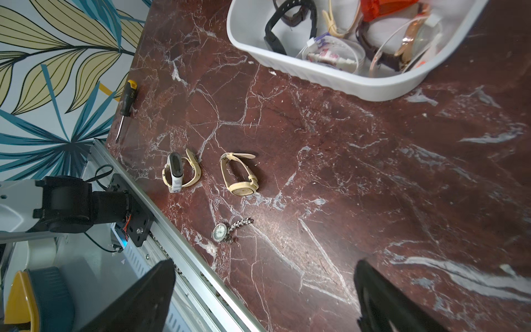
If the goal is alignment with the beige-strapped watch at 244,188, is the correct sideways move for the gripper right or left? left
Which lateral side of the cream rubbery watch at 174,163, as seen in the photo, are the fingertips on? right
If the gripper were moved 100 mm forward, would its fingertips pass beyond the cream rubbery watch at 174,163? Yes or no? no
